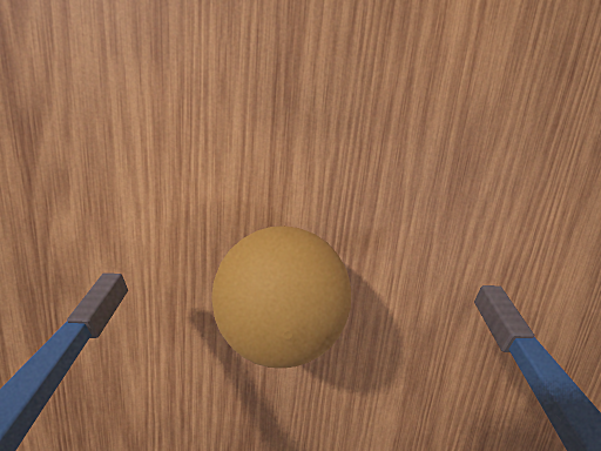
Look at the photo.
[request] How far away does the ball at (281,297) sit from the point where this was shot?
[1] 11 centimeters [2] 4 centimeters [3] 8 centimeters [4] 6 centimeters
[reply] [3] 8 centimeters
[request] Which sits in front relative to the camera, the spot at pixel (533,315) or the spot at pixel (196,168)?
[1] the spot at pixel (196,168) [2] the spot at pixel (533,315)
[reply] [1] the spot at pixel (196,168)
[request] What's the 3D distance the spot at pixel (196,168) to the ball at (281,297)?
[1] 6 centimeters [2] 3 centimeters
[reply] [1] 6 centimeters
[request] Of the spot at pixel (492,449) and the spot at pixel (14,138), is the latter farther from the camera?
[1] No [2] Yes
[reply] [1] No
